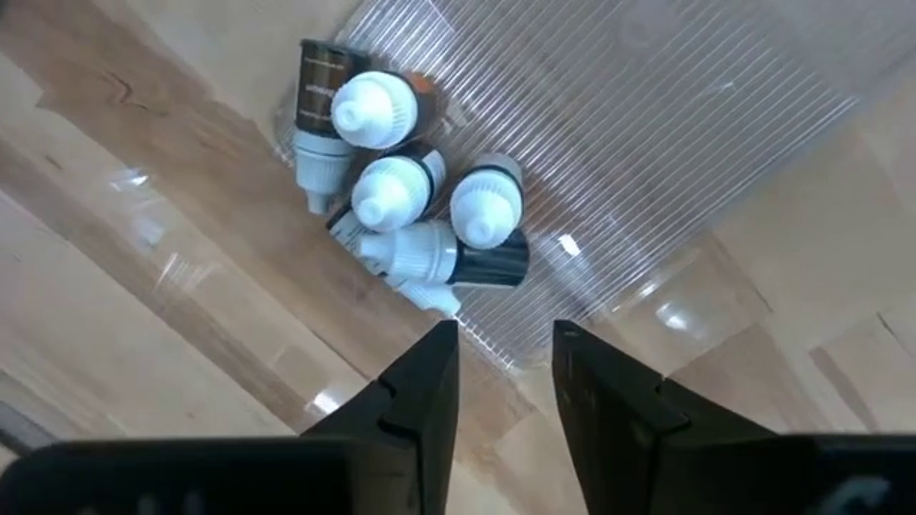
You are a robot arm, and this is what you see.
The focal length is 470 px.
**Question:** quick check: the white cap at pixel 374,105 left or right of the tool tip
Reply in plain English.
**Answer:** From what I can see, left.

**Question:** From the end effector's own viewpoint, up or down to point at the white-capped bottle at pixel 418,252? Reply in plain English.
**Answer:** Should be up.

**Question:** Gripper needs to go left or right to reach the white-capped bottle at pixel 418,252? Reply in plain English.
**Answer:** Hmm, left.

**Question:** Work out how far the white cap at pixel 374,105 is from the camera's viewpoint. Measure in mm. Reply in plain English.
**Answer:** About 108mm from the camera.

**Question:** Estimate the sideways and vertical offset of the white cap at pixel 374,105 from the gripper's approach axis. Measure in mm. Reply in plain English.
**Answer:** The gripper should go 31mm to the left and 51mm up.

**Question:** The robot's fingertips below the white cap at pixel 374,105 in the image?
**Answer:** Yes.

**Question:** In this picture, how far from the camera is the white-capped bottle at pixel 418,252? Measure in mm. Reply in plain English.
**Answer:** That's 129mm.

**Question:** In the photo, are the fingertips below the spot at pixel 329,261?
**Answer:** Yes.

